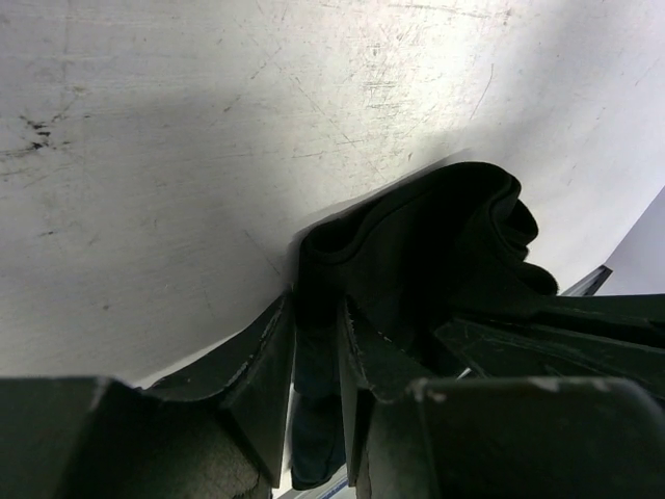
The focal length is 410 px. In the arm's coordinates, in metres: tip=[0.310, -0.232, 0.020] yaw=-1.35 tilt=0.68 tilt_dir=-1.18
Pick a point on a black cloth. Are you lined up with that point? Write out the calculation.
Black cloth: at (468, 233)
Where the gripper would land if lowered vertically: (316, 301)
Gap right in the picture ≈ 0.050 m
Gap up in the picture ≈ 0.022 m
Picture right, in the arm's axes = (cos(yaw), sin(yaw)) = (cos(-1.35), sin(-1.35)) = (0.219, -0.976)
Picture up, in the arm's axes = (-sin(yaw), cos(yaw)) = (0.976, 0.219)
Move = gap right × picture right + gap up × picture up = 0.050 × (0.219, -0.976) + 0.022 × (0.976, 0.219) = (0.032, -0.044) m
New position = tip + move = (0.310, -0.232) + (0.032, -0.044) = (0.342, -0.276) m
Distance to move = √(0.032² + (-0.044)²) = 0.054 m
Lined up (within 0.02 m)? 0.054 ≥ 0.02, so no
